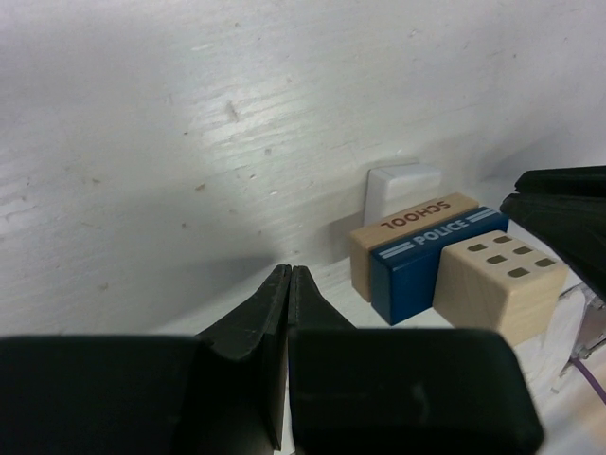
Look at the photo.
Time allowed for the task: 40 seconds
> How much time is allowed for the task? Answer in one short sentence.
The time allowed is 40 seconds.
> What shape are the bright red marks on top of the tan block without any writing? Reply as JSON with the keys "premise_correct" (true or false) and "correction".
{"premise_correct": false, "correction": "The marks are dark, not bright red, and they are roughly rectangular."}
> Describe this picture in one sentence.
Black gripper parts frame a speckled white surface with a row of small blocks, including a white one, a blue one and two tan ones, some with writing or markings.
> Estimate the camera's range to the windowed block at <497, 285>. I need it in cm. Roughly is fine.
About 12 centimetres from the camera.
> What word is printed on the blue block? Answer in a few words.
The word POLICE
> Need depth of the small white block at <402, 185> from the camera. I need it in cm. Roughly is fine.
About 15 centimetres.
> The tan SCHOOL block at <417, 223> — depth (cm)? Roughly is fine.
I'd say 15 centimetres.
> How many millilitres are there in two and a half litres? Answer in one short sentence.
There are 2,500 millilitres in two and a half litres.
